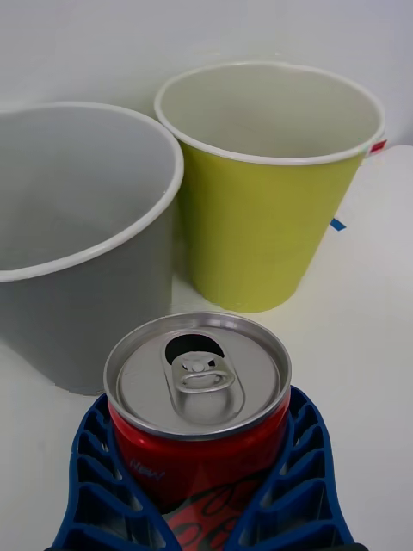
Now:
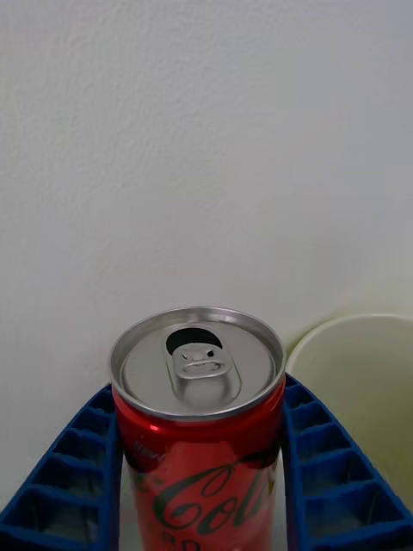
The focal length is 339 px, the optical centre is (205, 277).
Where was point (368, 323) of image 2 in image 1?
[252, 71]
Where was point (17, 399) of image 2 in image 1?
out of view
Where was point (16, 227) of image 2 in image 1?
out of view
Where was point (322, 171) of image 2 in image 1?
out of view
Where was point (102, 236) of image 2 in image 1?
out of view
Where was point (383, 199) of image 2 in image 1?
out of view
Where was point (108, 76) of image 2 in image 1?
out of view
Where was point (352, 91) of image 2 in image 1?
out of view
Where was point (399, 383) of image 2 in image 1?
[280, 139]
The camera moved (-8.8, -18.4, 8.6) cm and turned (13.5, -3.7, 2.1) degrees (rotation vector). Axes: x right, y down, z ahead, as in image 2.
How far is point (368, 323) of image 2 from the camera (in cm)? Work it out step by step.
Match in image 1: (252, 71)
Lens distortion: small
With the camera's turn undone = (252, 71) rotated by (-13.5, 3.7, -2.1) degrees = (263, 165)
Parallax in y = 165 - 323 = -158 px
Pixels from centre = 165 - 277 = -112 px
Depth = (focal length * move down - pixels from centre * move ahead) / parallax = (339 * (-18.4) - (-112) * 8.6) / (-158) = (-6237.6 - (-963.2)) / (-158) = -5274.4 / (-158) = 33.4 cm
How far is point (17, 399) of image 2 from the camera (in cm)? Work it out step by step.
Match in image 1: out of view, so can't triangulate
Estimated depth ≈ 19.0 cm
